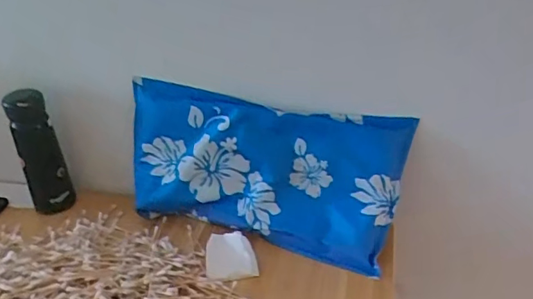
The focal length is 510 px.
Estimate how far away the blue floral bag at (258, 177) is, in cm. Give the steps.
Opposite edges: (133, 158), (399, 197)
Real size ≈ 36.0 cm
Size in pixels = √((399 - 133)² + (197 - 158)²) = 269 px
Distance from the camera = focal length × real size / size in pixels = 510 × 36.0 / 269 = 68.3 cm
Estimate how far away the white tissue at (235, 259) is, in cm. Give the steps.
Opposite edges: (205, 258), (256, 258)
Real size ≈ 6.6 cm
Size in pixels = 256 - 205 = 51 px
Distance from the camera = focal length × real size / size in pixels = 510 × 6.6 / 51 = 66.0 cm
